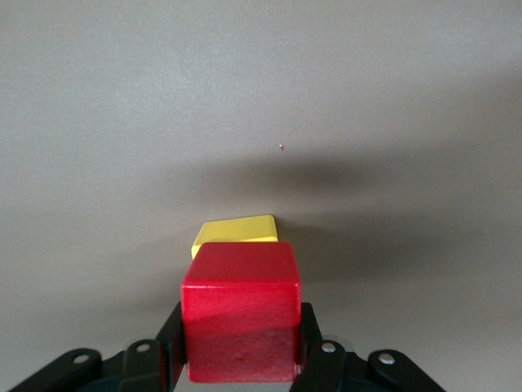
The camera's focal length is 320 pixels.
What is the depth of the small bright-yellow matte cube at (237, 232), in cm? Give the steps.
True span ≈ 5.2 cm
Endpoints: (193, 242), (275, 224)
Span in pixels = √((275 − 193)² + (242 − 224)²) = 84 px
Depth = focal length × true span ÷ span in pixels = 320 × 5.2 ÷ 84 = 19.8 cm
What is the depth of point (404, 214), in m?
0.22
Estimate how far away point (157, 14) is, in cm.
19.0
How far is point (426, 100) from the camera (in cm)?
20.6
